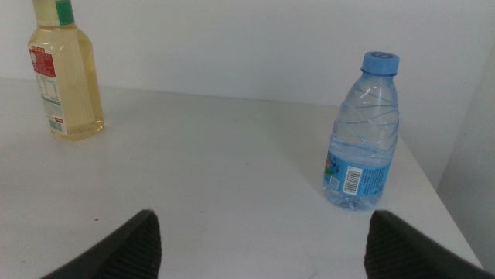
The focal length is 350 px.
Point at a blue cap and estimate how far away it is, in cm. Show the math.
Location: (380, 62)
Edges: (363, 61), (397, 65)
Size in pixels = sqrt((397 - 363)^2 + (65 - 61)^2) = 34 px
Real size: about 3.0 cm
Depth = focal length * real size / size in pixels = 350 * 3.0 / 34 = 30.9 cm
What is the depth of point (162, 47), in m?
0.62
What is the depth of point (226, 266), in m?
0.31
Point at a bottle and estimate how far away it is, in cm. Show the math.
Location: (363, 139)
Edges: (347, 208), (383, 53)
Size in pixels = sqrt((383 - 347)^2 + (208 - 53)^2) = 159 px
Real size: about 16.6 cm
Depth = focal length * real size / size in pixels = 350 * 16.6 / 159 = 36.5 cm
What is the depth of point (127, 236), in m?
0.09
